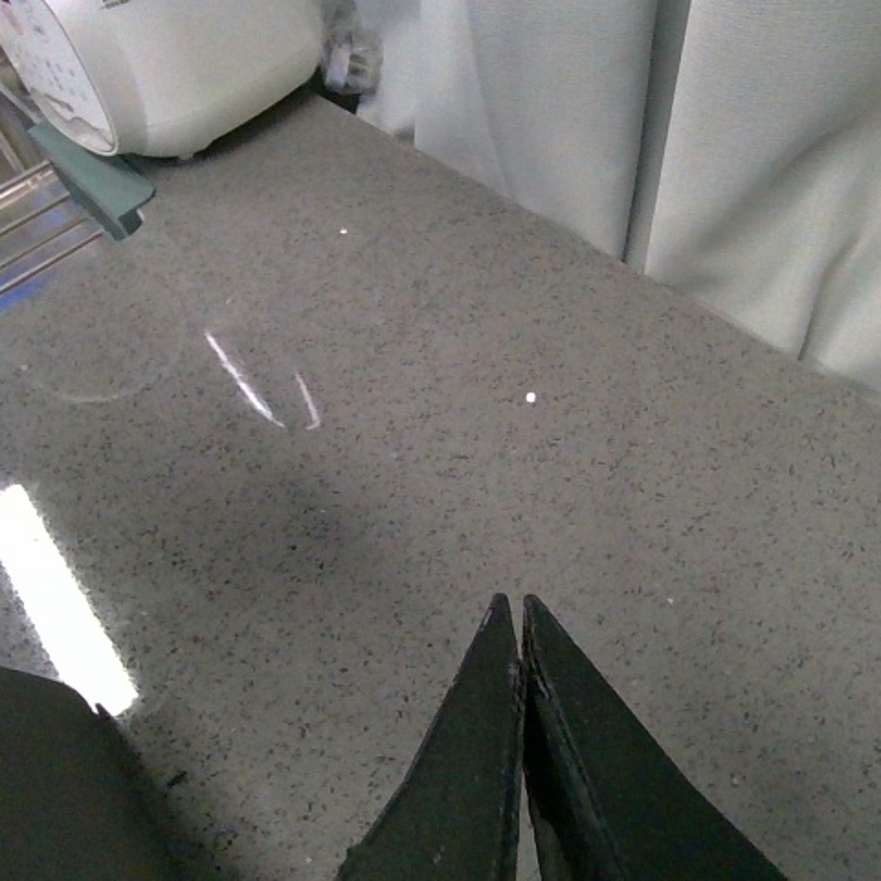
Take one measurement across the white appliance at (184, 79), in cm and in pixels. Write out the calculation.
Physical span ≈ 21.7 cm
Opposite edges: (22, 79), (309, 79)
Span in the image = 309 - 22 = 287 px
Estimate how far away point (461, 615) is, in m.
0.32
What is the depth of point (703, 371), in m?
0.38
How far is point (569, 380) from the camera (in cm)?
39.0
